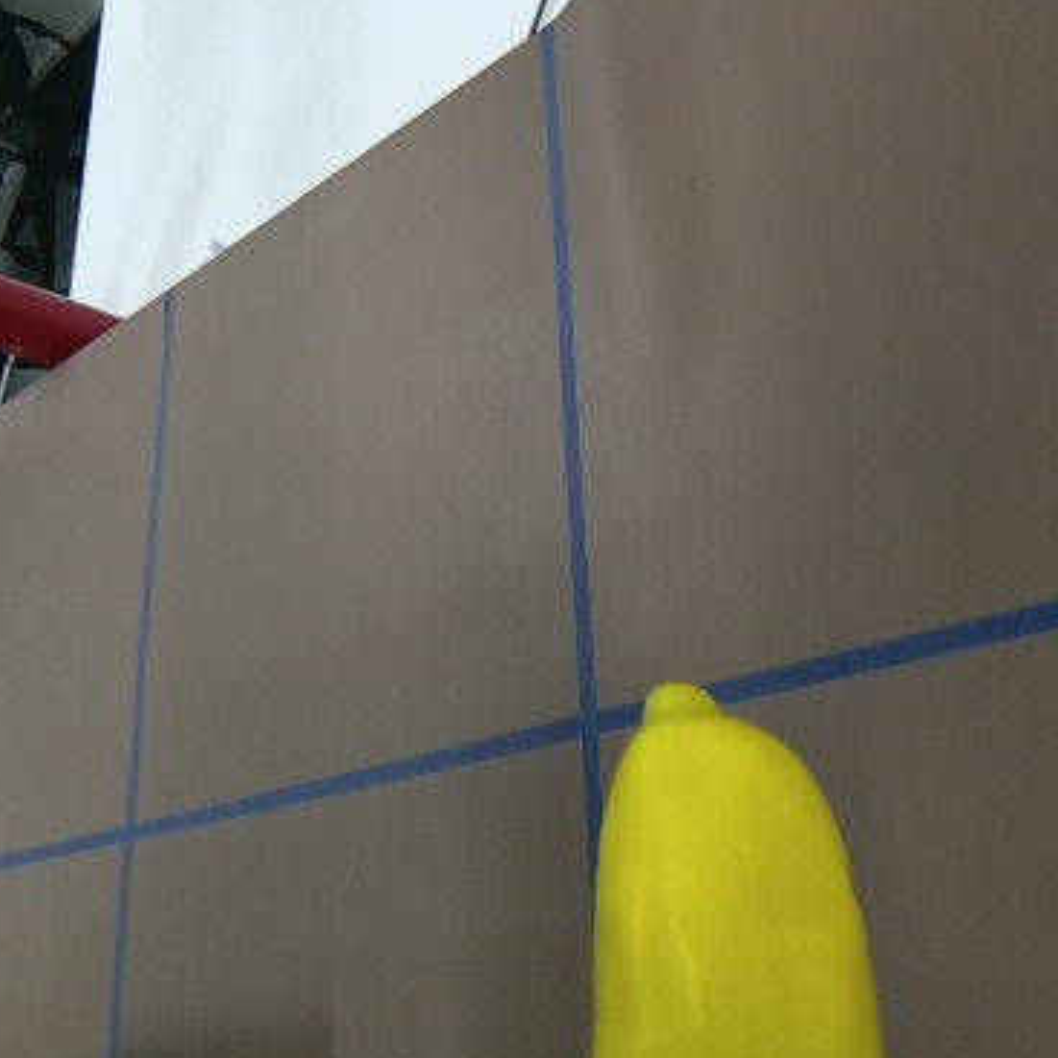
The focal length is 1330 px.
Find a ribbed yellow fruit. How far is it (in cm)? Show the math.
Location: (736, 1027)
Edge pixels: (598, 912), (860, 912)
Span in the image = 860 − 598 = 262 px
Physical span ≈ 3.6 cm
Depth = focal length × physical span ÷ span in the image = 1330 × 3.6 ÷ 262 = 18.3 cm
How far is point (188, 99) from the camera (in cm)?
132.6
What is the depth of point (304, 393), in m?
0.844
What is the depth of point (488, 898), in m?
0.622
